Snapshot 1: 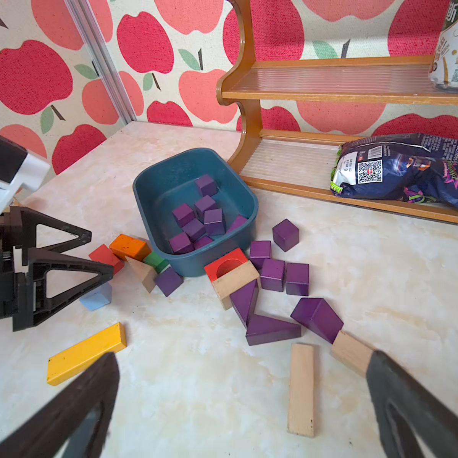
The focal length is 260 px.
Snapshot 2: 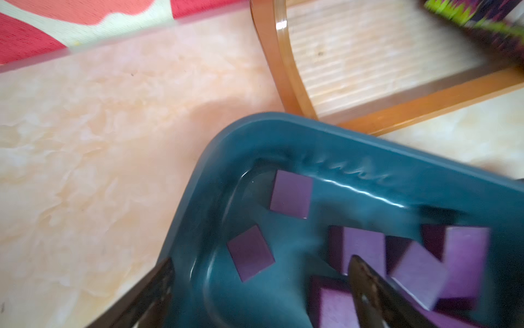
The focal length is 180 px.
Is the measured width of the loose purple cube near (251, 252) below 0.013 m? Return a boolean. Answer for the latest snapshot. False
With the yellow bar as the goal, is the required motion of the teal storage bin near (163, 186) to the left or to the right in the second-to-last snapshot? left
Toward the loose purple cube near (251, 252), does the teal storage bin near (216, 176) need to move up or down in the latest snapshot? down
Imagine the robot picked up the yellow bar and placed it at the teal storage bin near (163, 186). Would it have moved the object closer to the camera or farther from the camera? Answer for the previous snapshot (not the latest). farther
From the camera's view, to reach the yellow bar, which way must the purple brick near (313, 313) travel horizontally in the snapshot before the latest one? left
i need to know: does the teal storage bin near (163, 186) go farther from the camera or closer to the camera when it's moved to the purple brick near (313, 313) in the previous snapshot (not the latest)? closer
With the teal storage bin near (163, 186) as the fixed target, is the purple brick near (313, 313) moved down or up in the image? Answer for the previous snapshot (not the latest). up
